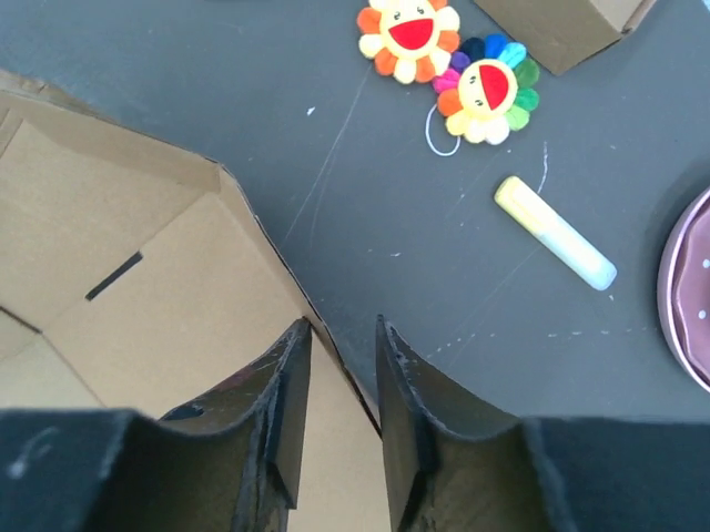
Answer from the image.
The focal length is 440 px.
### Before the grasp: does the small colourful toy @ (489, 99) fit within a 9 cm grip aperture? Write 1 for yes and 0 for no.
1

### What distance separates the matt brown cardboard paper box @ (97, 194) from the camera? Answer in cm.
26.1 cm.

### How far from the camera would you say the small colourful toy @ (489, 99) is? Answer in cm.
29.4 cm.

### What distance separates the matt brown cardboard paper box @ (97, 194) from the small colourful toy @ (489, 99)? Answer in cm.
26.0 cm.

